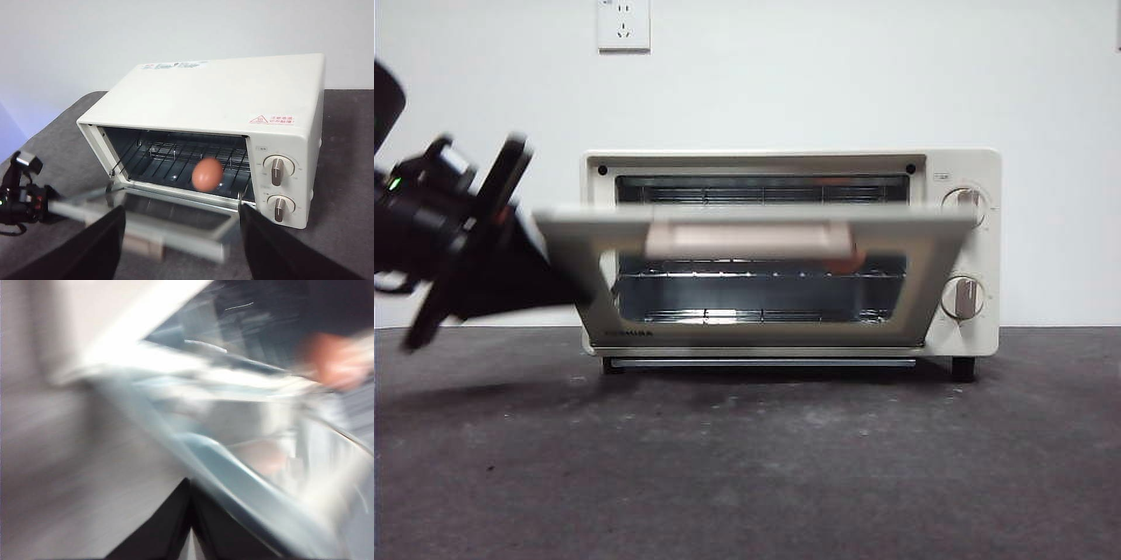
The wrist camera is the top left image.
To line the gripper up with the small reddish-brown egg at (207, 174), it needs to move 4.0 centimetres to the right.
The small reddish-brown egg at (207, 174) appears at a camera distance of 44.0 centimetres.
